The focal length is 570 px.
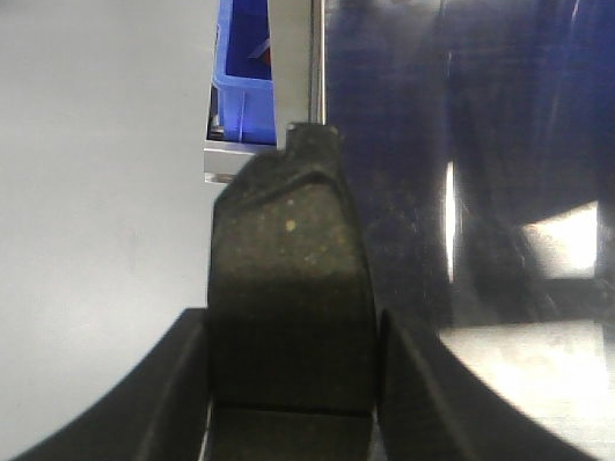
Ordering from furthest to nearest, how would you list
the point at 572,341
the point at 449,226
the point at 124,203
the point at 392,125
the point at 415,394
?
1. the point at 124,203
2. the point at 392,125
3. the point at 449,226
4. the point at 572,341
5. the point at 415,394

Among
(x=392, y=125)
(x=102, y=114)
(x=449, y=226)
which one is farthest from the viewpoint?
(x=102, y=114)

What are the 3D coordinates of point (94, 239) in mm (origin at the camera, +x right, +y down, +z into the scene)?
(-477, 19, 1282)

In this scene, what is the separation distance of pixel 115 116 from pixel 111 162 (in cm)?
14.3

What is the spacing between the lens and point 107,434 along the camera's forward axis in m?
0.078

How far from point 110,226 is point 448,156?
1.029 meters

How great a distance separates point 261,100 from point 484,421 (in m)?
0.889

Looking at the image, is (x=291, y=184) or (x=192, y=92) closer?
(x=291, y=184)

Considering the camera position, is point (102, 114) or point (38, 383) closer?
point (38, 383)

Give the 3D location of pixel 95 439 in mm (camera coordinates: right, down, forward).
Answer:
(-27, 27, 76)

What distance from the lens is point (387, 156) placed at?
1.421 ft

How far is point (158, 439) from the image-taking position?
7.5cm

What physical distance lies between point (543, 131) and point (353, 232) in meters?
0.377

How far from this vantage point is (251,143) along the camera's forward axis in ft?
3.418

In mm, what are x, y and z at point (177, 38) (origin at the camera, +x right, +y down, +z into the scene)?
(-358, -531, 1560)

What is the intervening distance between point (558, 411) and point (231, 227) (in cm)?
30.5

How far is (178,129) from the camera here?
1.420 metres

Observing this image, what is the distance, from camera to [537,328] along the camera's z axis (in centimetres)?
36.9

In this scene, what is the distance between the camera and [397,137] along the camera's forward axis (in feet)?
1.448

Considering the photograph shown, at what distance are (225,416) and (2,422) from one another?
117.1cm

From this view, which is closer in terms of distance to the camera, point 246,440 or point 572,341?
point 246,440

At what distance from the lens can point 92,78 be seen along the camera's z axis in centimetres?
150.1

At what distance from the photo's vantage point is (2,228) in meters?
1.298
